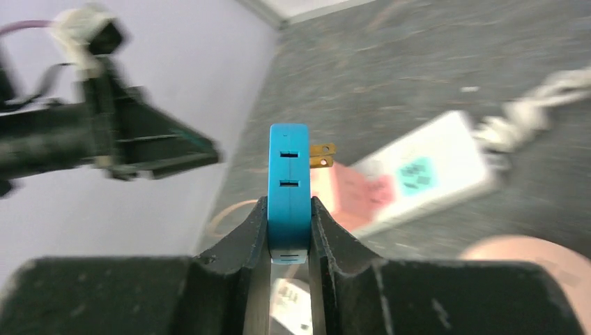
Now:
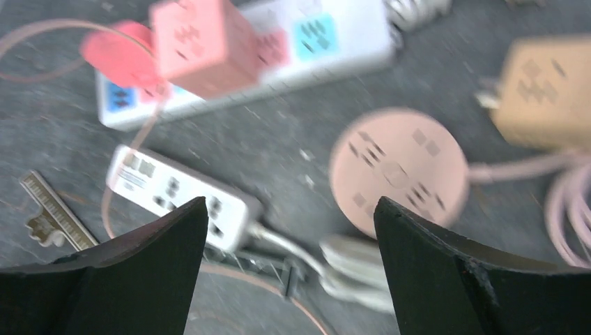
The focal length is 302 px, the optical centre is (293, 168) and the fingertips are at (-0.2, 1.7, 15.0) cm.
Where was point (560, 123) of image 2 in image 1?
out of view
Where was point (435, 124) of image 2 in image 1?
[562, 249]
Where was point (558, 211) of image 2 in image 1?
out of view
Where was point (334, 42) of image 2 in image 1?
[434, 178]
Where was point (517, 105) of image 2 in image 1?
out of view
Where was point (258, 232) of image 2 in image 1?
out of view
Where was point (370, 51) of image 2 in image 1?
[468, 180]
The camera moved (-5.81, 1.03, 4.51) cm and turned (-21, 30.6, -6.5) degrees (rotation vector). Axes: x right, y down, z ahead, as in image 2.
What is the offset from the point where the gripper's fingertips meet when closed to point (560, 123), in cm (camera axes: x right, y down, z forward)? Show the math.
In image 1: out of view, so can't triangulate
Estimated depth ≈ 17.4 cm
Right of the camera = (x - centre x) · depth / focal length = (560 - 293) · 17.4 / 302 = 15.4 cm
Down from the camera = (y - centre y) · depth / focal length = (123 - 168) · 17.4 / 302 = -2.6 cm
From the fingertips = (right, down, depth) - fingertips = (15.4, -2.6, 17.4) - (-0.2, 1.7, 15.0) = (15.6, -4.3, 2.4) cm
Is that point where the fingertips would close? no
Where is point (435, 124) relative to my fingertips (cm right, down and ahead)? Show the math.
In image 1: (562, 249)
Lens distortion: small
Corrected for the turn = (562, 249) rotated by (21, -30.6, 6.5) degrees = (345, 143)
Shift in x = 345 - 435 = -90 px
Pixels from centre = 345 - 293 = 52 px
Depth = (focal length · move right - pixels from centre · move ahead) / shift = (302 · (-5.81) - 52 · 4.51) / (-90) = (-1754.62 - 234.52) / (-90) = -1989.14 / (-90) = 22.1 cm
Right of the camera = (x - centre x) · depth / focal length = (435 - 293) · 22.1 / 302 = 10.4 cm
Down from the camera = (y - centre y) · depth / focal length = (124 - 168) · 22.1 / 302 = -3.2 cm
From the fingertips = (right, down, depth) - fingertips = (10.4, -3.2, 22.1) - (-0.2, 1.7, 15.0) = (10.6, -4.9, 7.1) cm
Is that point where the fingertips would close? no
